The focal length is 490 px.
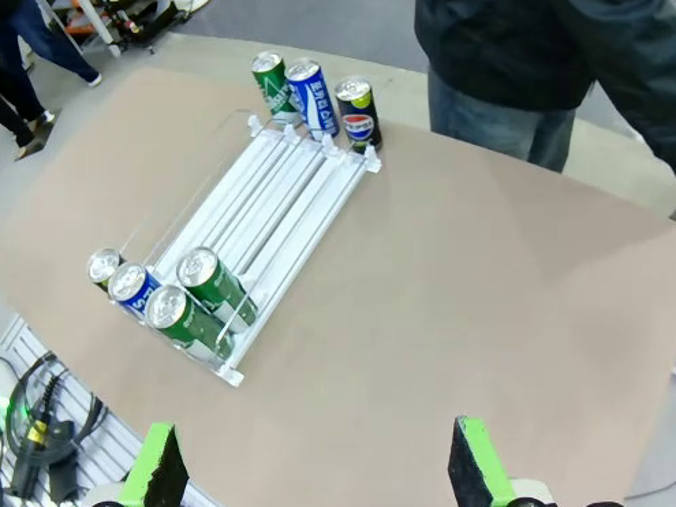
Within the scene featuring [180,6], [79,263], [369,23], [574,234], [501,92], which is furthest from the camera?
[180,6]

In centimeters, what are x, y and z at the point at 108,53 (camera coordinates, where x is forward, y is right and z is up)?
(295.9, -156.6, 138.7)

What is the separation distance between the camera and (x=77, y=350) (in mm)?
684

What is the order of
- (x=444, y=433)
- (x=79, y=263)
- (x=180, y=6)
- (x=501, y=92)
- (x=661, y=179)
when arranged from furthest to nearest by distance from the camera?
(x=180, y=6), (x=661, y=179), (x=79, y=263), (x=501, y=92), (x=444, y=433)

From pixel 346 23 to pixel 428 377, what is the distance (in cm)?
235.9

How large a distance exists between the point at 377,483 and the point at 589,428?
9.60 inches

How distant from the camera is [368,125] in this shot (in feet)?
2.29

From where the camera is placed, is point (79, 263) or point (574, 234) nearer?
point (574, 234)

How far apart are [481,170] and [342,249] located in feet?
0.75

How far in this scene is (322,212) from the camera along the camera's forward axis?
2.285 feet

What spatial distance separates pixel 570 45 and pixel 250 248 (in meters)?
0.53

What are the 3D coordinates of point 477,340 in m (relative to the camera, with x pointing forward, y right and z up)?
(0.557, 0.164, -0.101)

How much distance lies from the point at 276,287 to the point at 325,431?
20.3cm

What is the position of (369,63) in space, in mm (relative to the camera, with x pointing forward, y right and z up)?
(2236, 152, 905)

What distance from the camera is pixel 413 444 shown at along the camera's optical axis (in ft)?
1.68

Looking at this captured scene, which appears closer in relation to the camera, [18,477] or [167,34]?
[18,477]

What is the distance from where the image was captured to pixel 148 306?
1.674 ft

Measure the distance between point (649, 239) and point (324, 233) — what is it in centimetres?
44.8

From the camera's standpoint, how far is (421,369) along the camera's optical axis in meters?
0.56

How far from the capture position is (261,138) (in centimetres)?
80.7

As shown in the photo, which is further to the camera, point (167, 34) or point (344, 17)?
point (167, 34)

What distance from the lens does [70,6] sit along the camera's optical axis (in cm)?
270.8

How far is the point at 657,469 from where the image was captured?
3.791ft
